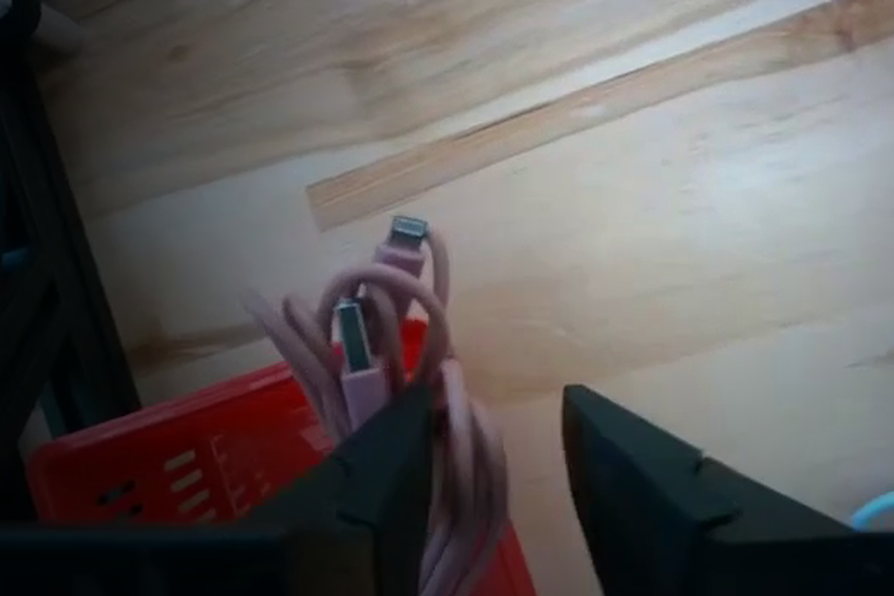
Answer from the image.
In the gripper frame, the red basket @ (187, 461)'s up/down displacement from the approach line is 5cm down.
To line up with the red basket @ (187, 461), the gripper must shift left.
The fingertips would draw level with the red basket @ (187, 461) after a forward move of 5cm.
